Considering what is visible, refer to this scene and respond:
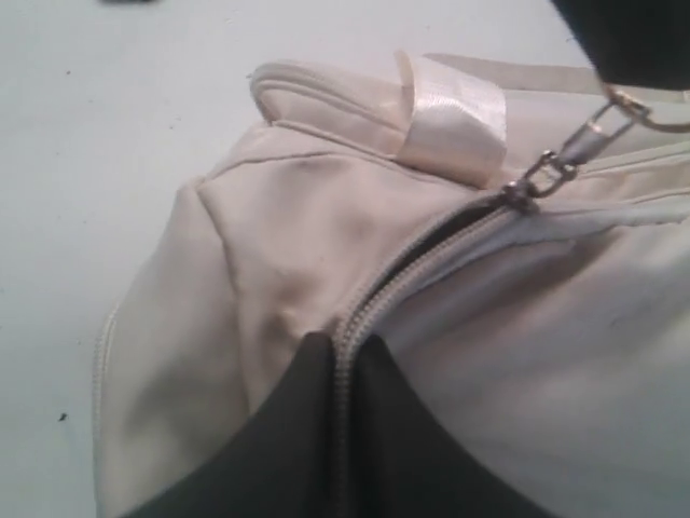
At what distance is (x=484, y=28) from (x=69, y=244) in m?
0.306

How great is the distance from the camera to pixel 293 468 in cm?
6.8

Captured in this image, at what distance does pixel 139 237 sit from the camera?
268 mm

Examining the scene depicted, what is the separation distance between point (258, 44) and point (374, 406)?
0.932 ft

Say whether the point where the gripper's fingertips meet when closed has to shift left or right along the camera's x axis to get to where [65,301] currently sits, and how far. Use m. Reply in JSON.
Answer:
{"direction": "left", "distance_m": 0.129}

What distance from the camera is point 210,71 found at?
30.9 cm

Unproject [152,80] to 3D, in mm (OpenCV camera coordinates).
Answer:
(-106, -87, 297)

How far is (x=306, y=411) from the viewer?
8.4cm

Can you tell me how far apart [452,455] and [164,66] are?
0.285 metres

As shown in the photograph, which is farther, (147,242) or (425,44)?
(425,44)

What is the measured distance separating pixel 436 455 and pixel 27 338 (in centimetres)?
22.8

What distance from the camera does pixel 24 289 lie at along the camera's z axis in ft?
0.808

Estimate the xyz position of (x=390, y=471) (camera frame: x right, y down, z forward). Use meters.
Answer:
(0.006, 0.030, 0.069)

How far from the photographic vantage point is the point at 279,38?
1.084ft

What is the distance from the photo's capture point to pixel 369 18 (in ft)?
1.169

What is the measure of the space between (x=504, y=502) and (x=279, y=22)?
32.3 cm

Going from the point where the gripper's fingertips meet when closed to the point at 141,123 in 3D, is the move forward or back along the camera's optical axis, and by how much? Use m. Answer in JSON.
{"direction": "forward", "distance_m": 0.167}

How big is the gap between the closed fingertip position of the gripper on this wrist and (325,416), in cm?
3.4

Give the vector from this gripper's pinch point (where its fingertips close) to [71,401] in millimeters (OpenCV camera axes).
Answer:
(-120, 41, 117)

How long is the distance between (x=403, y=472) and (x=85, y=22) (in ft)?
1.018

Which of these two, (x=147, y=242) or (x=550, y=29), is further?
(x=550, y=29)

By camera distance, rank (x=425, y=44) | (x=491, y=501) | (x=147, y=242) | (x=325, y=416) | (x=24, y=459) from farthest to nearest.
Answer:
(x=425, y=44) → (x=147, y=242) → (x=24, y=459) → (x=325, y=416) → (x=491, y=501)

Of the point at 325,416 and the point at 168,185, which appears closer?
the point at 325,416

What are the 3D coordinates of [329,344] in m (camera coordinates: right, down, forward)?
(-0.003, 0.022, 0.110)

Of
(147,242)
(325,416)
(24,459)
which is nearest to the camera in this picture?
(325,416)

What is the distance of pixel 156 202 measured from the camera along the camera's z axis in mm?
276

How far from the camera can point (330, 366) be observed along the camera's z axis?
100 mm
